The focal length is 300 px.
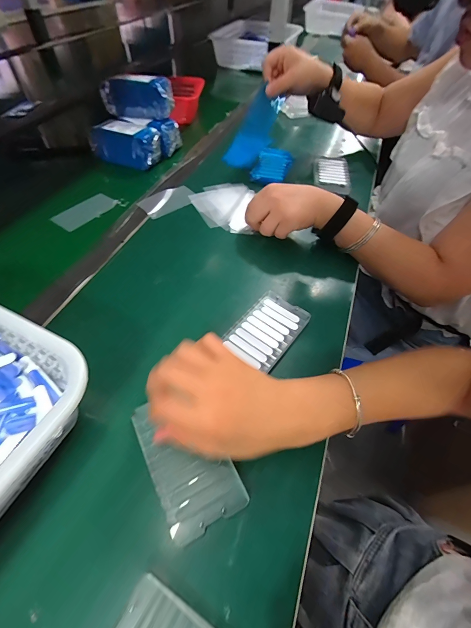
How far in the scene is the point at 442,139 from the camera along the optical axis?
1.505 ft

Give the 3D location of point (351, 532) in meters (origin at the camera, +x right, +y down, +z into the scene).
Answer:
(0.151, 0.285, 0.387)

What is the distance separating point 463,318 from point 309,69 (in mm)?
518

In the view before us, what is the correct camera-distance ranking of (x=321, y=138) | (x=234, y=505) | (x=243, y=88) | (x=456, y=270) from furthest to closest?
(x=243, y=88) > (x=321, y=138) > (x=456, y=270) > (x=234, y=505)

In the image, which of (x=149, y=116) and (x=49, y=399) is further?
(x=149, y=116)

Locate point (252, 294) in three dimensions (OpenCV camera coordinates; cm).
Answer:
(2.4, -2.8, 41.7)

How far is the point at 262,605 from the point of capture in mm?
222

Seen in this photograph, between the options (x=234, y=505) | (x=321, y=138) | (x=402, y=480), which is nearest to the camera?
(x=234, y=505)

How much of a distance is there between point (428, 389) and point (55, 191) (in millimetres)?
716

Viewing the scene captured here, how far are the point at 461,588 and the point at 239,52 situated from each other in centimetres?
132.0

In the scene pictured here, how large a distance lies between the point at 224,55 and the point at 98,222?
0.852 meters

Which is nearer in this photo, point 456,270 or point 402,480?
point 456,270

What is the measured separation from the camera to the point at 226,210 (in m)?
0.515

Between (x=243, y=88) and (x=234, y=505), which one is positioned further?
(x=243, y=88)

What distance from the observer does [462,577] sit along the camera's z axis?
31.2 centimetres

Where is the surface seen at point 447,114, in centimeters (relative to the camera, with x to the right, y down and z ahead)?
(32.2, -30.4, 45.0)

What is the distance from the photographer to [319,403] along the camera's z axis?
9.87 inches

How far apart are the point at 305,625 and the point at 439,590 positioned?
142 millimetres

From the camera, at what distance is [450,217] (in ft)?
1.375

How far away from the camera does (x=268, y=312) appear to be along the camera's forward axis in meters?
0.376

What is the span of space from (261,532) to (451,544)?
0.969ft

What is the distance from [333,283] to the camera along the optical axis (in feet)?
1.414

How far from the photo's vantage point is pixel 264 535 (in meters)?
0.252
